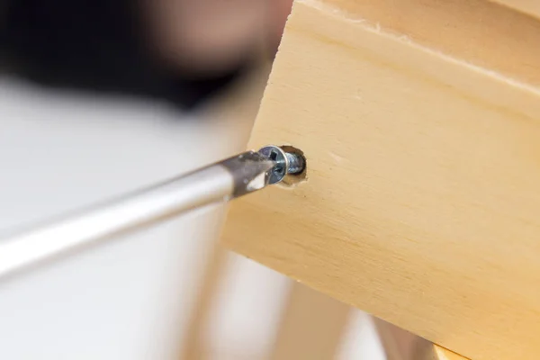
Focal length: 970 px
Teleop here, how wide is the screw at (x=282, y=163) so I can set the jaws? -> roughly 7 millimetres
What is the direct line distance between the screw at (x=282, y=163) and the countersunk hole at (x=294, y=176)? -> roughly 8 millimetres
